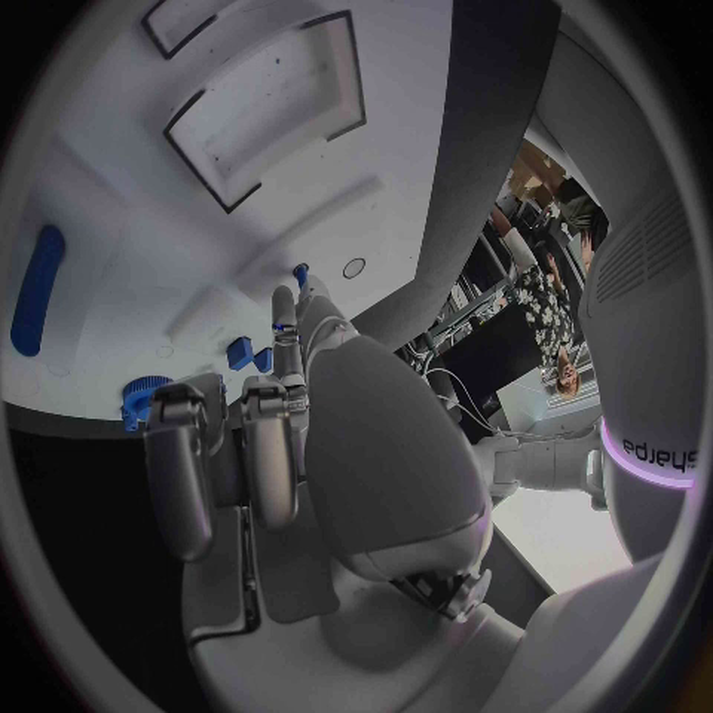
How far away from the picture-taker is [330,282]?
174 mm

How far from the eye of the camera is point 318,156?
0.272 feet

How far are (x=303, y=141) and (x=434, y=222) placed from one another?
0.565 ft

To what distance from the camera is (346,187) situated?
4.17 inches

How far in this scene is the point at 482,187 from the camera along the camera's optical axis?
165 millimetres

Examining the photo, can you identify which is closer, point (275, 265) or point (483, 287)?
point (275, 265)

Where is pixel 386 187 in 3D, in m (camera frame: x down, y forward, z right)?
(-0.094, 0.119, 0.025)

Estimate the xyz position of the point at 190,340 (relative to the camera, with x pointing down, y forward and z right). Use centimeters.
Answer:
(-1.0, 12.9, -12.8)

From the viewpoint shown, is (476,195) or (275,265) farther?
(476,195)

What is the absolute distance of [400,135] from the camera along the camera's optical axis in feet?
0.293

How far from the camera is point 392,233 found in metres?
0.164

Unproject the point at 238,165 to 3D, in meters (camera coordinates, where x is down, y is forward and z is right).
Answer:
(-0.057, 0.055, -0.042)

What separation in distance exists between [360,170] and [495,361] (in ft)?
4.735

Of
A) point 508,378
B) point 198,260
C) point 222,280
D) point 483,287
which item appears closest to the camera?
point 198,260

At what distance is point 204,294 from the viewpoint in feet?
0.364

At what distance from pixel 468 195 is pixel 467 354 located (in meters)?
1.344

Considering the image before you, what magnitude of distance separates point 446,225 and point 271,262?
19.7 cm

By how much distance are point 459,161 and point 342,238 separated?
0.392 ft

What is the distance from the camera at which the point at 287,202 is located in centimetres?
9.7

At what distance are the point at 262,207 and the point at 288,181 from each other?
1.8cm

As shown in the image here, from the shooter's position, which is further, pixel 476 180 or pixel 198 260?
pixel 476 180

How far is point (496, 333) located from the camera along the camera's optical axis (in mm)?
1117

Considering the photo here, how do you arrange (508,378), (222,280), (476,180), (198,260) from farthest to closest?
(508,378)
(476,180)
(222,280)
(198,260)
